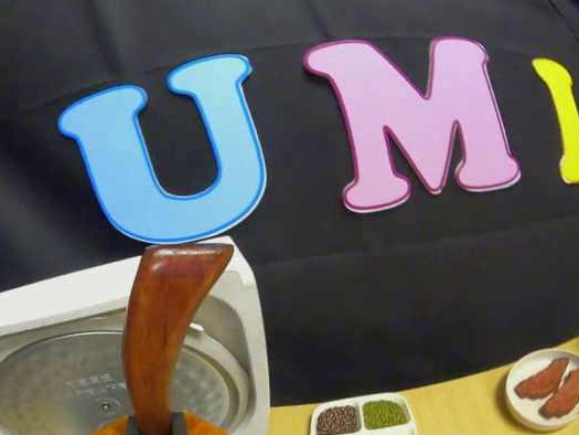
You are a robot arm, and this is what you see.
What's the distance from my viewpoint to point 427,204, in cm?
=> 56.8
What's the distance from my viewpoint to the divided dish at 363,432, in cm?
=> 43.1
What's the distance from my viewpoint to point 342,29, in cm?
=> 50.5
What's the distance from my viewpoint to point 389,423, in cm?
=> 44.0
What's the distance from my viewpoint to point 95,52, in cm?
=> 46.8
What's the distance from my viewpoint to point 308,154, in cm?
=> 53.7
